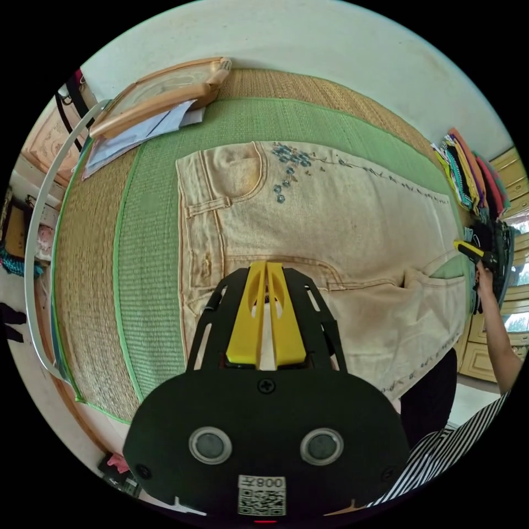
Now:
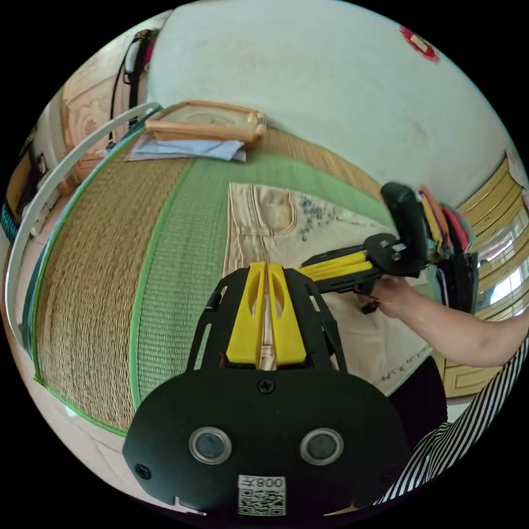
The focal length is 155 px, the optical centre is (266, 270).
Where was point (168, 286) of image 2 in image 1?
[135, 309]
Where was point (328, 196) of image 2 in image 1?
[330, 138]
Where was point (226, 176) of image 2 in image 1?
[179, 150]
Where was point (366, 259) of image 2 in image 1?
moved
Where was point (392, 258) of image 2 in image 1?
moved
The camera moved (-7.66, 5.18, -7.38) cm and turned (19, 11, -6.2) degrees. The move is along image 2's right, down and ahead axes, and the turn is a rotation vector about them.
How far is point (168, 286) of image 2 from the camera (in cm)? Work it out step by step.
Same point in image 1: (135, 309)
Lens distortion: too large to triangulate
Depth ≈ 17.1 cm
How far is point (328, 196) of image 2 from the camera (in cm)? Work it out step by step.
Same point in image 1: (330, 138)
Lens distortion: too large to triangulate
Depth ≈ 37.4 cm
